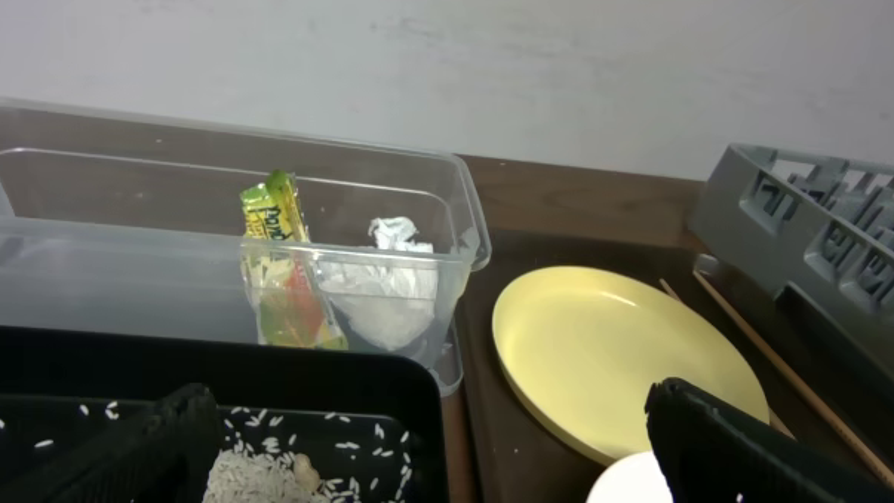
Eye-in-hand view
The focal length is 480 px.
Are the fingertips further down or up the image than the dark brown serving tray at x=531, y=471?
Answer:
Up
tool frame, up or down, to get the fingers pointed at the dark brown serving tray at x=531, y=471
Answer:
Down
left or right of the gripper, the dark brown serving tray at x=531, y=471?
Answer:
Right
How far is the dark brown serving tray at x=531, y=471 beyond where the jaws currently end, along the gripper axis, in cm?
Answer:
10.9 centimetres
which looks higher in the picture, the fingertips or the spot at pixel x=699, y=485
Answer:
The fingertips
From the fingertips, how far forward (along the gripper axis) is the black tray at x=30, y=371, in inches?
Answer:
4.7 inches
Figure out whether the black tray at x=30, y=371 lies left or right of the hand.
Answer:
Left
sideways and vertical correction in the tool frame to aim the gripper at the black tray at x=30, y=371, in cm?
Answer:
20.6 centimetres left; 9.8 centimetres down
